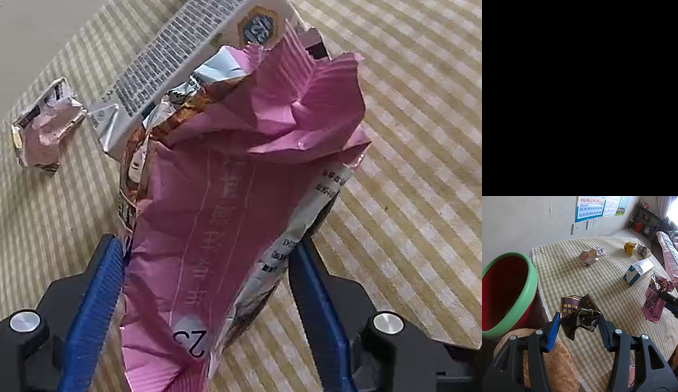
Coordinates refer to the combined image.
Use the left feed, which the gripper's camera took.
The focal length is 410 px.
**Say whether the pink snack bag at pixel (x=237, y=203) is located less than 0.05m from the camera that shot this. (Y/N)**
N

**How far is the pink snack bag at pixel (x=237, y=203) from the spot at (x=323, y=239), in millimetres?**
70mm

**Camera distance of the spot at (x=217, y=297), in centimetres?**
12.0cm

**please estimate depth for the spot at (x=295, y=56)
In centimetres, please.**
9.6cm

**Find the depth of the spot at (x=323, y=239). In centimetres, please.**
16.6cm

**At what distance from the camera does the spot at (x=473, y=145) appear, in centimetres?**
14.3cm

